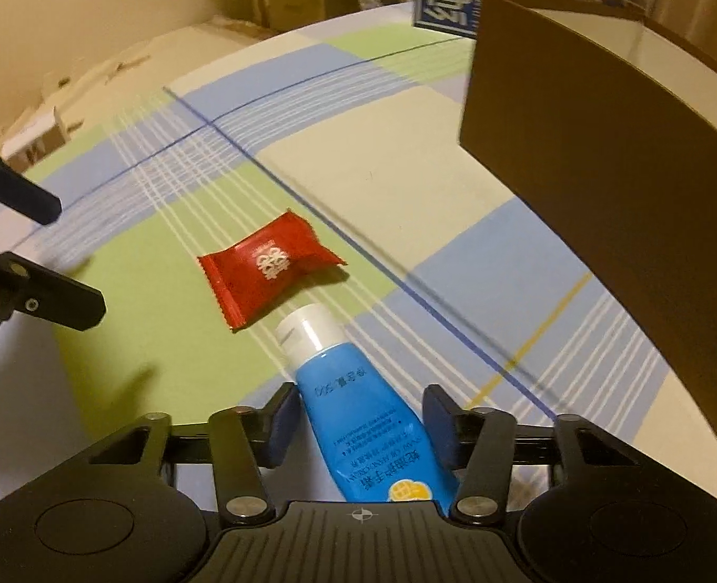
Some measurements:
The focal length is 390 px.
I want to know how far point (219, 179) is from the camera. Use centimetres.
about 25.0 centimetres
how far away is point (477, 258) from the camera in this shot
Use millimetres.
about 211 millimetres
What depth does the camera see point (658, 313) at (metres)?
about 0.167 metres
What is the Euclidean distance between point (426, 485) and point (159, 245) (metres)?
about 0.198 metres
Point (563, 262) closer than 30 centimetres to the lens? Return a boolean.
true
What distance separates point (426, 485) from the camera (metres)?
about 0.138 metres
